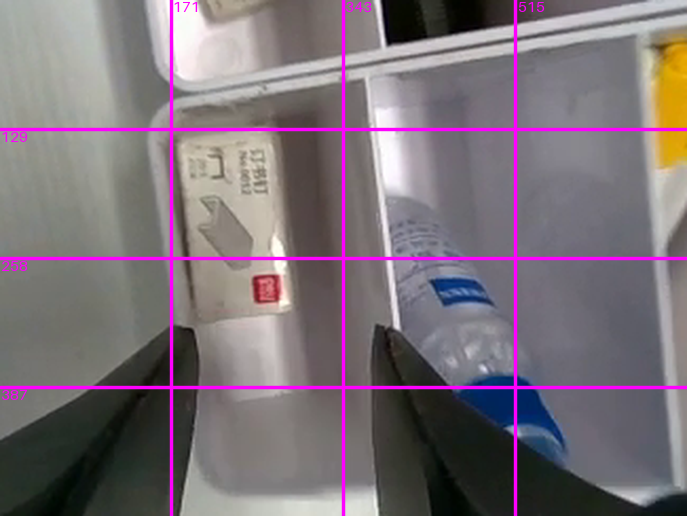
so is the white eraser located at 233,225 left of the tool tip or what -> Yes
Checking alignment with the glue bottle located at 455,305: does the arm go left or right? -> right
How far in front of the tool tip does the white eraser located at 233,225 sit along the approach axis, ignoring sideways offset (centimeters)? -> 8.4
